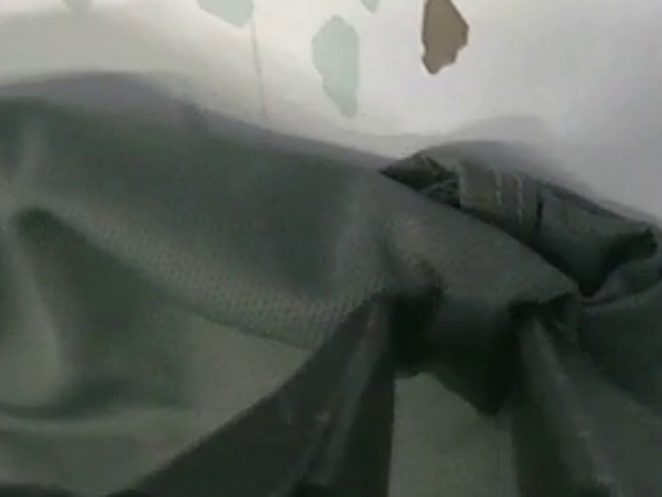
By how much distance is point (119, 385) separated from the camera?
0.200 m

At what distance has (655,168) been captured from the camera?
0.455 feet

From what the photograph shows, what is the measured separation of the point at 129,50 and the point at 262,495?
5.27 inches

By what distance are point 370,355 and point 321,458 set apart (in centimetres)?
3.4

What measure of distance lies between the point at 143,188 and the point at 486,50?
6.3cm

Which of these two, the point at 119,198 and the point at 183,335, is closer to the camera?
the point at 119,198

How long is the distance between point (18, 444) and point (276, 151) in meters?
0.091

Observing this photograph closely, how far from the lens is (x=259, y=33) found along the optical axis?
0.568 ft

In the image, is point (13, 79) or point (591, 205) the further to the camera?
point (13, 79)

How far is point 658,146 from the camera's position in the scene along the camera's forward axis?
0.450 feet

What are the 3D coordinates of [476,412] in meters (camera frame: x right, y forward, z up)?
(0.025, 0.162, -0.027)

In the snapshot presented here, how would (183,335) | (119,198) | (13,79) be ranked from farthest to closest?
(13,79), (183,335), (119,198)

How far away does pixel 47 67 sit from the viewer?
0.688 ft

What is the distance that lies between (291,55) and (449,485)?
0.081 m

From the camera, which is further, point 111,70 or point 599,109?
point 111,70

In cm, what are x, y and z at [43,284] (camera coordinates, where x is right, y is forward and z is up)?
(-5.3, 19.1, -0.6)

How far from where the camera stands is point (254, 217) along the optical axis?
162mm

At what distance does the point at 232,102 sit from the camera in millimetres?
183

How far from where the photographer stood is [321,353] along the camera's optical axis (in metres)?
0.120

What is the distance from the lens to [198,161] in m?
0.171

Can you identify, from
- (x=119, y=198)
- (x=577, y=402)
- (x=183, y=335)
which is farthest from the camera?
(x=183, y=335)

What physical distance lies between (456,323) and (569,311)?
0.057ft

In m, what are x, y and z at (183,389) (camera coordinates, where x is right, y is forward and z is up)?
(-0.028, 0.198, -0.028)
